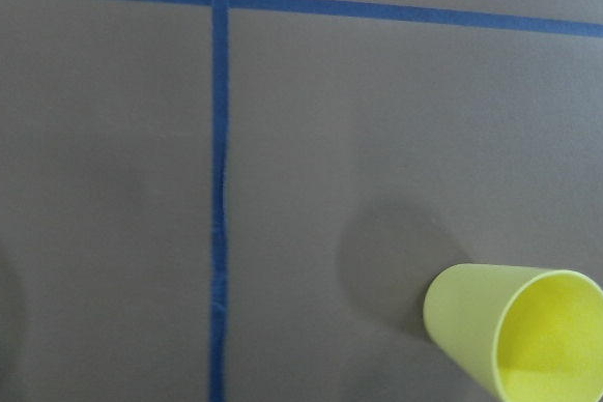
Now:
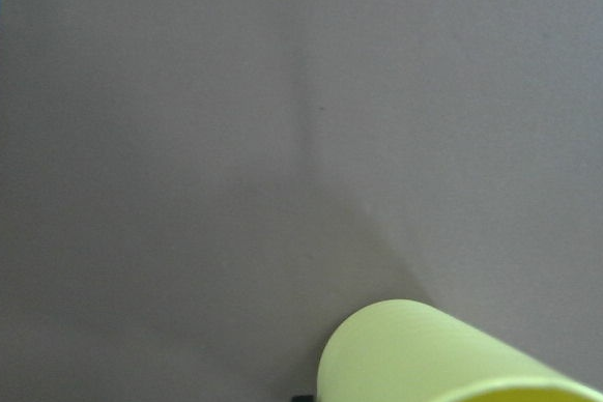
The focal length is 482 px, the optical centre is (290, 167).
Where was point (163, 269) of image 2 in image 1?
[332, 265]
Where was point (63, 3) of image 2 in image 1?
[265, 117]
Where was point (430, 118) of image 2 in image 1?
[461, 163]
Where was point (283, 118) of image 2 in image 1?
[387, 171]
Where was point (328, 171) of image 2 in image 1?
[413, 197]
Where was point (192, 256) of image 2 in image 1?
[347, 255]
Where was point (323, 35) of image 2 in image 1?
[403, 123]
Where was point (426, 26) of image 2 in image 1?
[453, 113]
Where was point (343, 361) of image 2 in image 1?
[448, 296]
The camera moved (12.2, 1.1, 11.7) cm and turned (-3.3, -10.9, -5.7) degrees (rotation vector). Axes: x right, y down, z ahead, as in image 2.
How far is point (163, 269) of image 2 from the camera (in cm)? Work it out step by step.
In image 1: (332, 265)
Lens distortion: small
Without the rotation = (332, 265) rotated by (3.3, 10.9, 5.7) degrees = (417, 248)
Parallax in x = 417 - 163 = 254 px
Pixels from centre = 417 - 290 = 127 px
Depth = (focal length · move right - pixels from centre · move ahead) / parallax = (482 · 12.2 - 127 · 11.7) / 254 = (5880.4 - 1485.9) / 254 = 4394.5 / 254 = 17.3 cm
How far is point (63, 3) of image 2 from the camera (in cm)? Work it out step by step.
In image 1: (265, 117)
Lens distortion: small
Without the rotation = (265, 117) rotated by (3.3, 10.9, 5.7) degrees = (364, 90)
Parallax in x = 364 - 63 = 301 px
Pixels from centre = 364 - 290 = 74 px
Depth = (focal length · move right - pixels from centre · move ahead) / parallax = (482 · 12.2 - 74 · 11.7) / 301 = (5880.4 - 865.8) / 301 = 5014.6 / 301 = 16.7 cm
